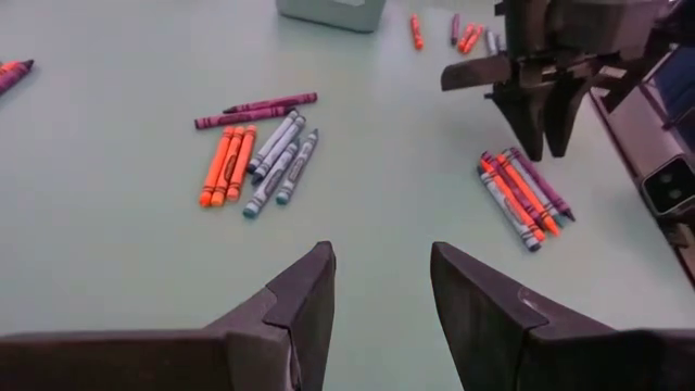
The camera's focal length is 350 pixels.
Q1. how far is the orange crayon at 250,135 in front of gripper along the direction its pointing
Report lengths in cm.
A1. Along the tool axis, the orange crayon at 250,135 sits beyond the tool tip by 21.2 cm.

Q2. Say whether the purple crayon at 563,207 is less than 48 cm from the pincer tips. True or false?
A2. true

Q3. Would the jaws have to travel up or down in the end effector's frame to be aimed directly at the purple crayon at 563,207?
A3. For pointing at the purple crayon at 563,207, the required vertical shift in the gripper's own frame is down.

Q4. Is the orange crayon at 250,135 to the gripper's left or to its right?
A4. Measured against the claw, the orange crayon at 250,135 lies left.

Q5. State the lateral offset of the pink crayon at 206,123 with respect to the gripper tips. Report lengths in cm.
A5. For the fingers to line up with the pink crayon at 206,123, the hand should shift 14.0 cm left.

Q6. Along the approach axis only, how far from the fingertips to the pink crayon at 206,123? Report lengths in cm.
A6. Projected onto the approach axis, the distance from the fingertips to the pink crayon at 206,123 comes to 22.1 cm.

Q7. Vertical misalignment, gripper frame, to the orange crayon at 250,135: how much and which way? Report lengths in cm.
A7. To line the gripper up with the orange crayon at 250,135 in its own frame, it must move 0.3 cm up.

